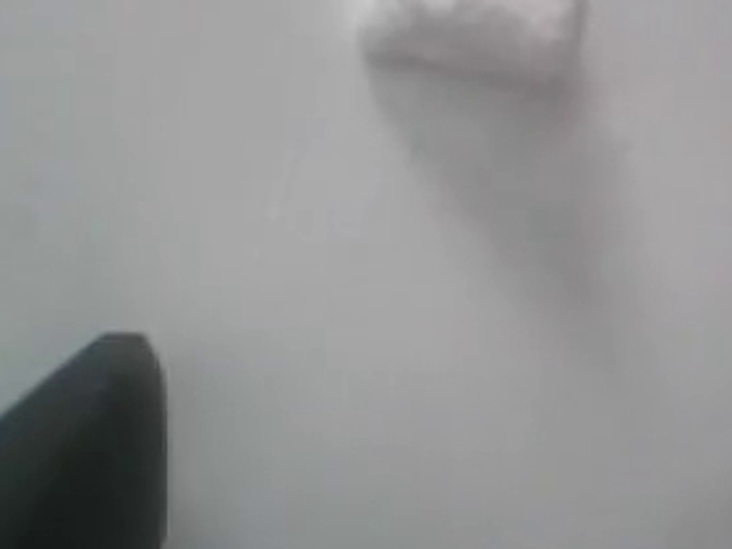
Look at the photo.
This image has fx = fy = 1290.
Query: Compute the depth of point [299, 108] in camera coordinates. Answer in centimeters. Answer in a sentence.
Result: Looking through the camera, point [299, 108] is about 14 cm away.
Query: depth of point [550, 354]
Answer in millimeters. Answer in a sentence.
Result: Point [550, 354] is at a depth of 147 mm.
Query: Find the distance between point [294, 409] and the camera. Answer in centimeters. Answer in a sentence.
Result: Seen from the camera, point [294, 409] lies at a depth of 14 cm.
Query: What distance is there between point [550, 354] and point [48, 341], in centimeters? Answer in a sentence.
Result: A string stretched from point [550, 354] to point [48, 341] would measure 5 cm.
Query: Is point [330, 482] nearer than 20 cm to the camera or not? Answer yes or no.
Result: Yes
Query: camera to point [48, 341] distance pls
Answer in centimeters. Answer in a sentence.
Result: The range from the camera to point [48, 341] is 13 cm.
